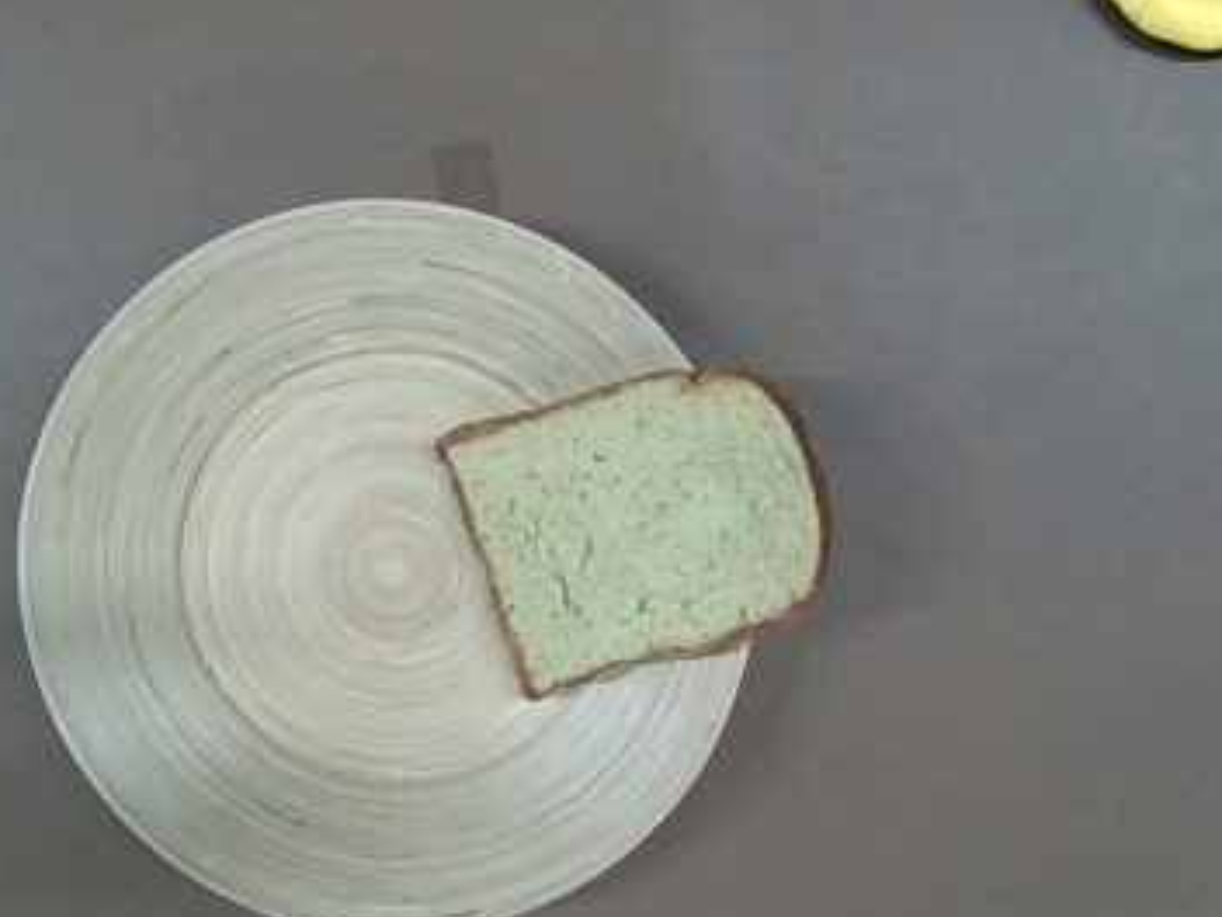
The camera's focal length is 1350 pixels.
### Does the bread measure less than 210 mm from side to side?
Yes.

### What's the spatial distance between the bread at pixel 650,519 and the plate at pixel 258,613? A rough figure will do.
179 mm.

